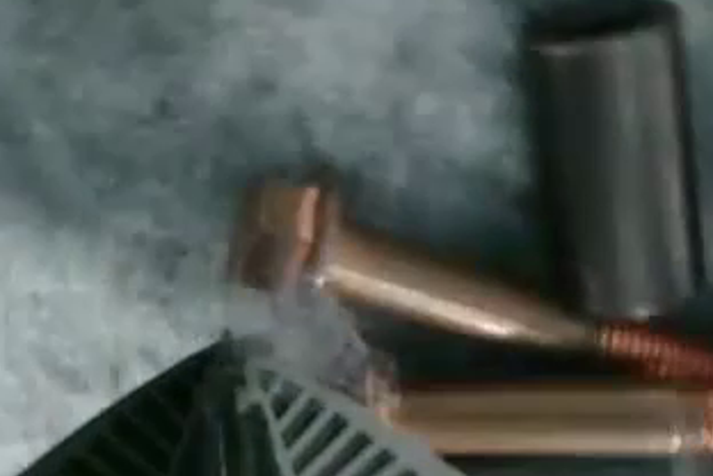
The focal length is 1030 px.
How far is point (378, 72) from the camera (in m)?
0.121
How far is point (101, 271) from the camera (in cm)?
13.1
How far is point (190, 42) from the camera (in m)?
0.119
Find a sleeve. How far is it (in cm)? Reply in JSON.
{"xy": [609, 149], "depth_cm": 11.8}
